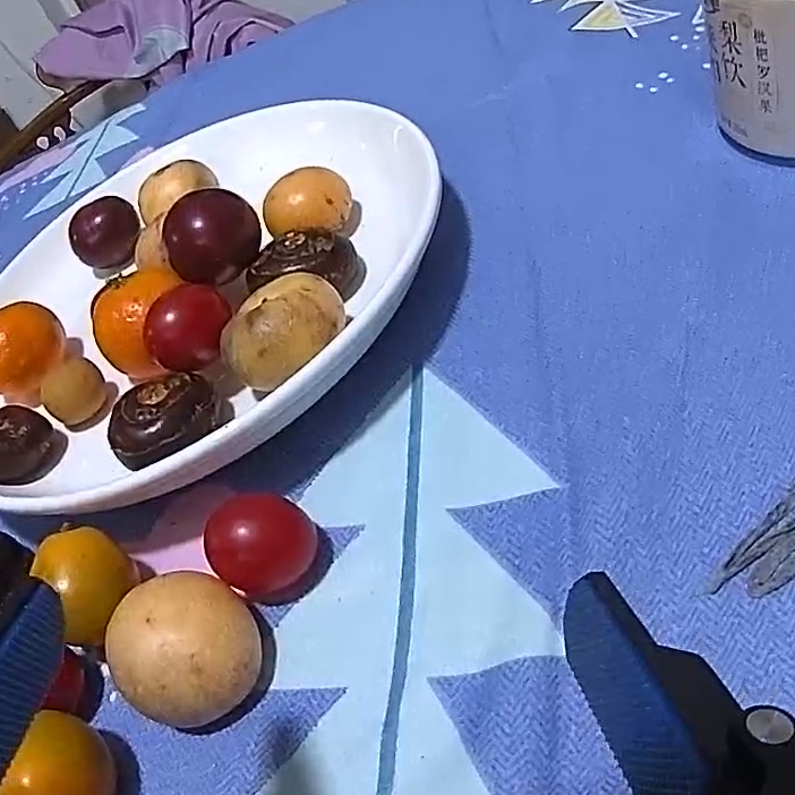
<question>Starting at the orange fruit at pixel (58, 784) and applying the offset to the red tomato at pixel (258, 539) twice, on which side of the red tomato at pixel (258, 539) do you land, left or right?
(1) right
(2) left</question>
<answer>(1) right</answer>
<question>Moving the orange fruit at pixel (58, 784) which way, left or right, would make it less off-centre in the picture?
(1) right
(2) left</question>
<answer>(1) right</answer>
